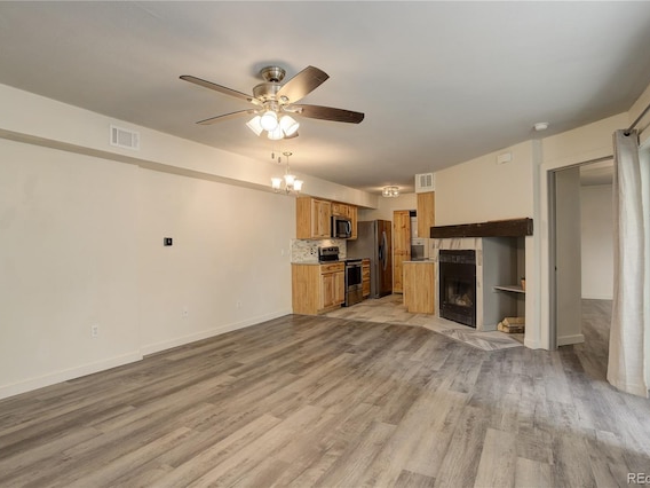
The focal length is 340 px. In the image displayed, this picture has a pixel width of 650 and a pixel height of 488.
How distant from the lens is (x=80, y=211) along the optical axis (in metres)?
3.73

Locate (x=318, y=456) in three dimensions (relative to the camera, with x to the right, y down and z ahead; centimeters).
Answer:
(-4, 134, 218)

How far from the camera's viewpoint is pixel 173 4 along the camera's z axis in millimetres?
1909

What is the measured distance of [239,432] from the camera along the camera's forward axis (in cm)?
251

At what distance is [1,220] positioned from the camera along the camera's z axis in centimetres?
320

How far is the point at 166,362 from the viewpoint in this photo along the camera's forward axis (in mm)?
4071

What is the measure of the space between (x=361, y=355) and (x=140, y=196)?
3336 millimetres

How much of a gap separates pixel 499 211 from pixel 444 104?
7.48 feet

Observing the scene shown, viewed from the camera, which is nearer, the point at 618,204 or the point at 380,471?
the point at 380,471

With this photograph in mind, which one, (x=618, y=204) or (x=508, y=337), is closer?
(x=618, y=204)

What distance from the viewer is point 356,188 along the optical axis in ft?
27.0

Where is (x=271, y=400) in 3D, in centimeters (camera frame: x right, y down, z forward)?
(-46, 136, 301)

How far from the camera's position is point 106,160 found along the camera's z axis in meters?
3.94

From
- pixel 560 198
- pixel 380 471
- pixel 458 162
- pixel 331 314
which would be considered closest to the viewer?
pixel 380 471

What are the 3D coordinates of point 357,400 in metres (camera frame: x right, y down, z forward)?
(0.29, 1.35, 2.96)

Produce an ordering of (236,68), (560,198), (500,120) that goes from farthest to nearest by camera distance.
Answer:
(560,198), (500,120), (236,68)

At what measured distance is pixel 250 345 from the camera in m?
4.68

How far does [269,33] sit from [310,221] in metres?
4.76

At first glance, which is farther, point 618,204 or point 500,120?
point 500,120

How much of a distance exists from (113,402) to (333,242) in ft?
18.8

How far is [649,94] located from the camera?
2.77 meters

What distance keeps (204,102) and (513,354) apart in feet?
14.4

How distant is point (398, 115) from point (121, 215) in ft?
10.9
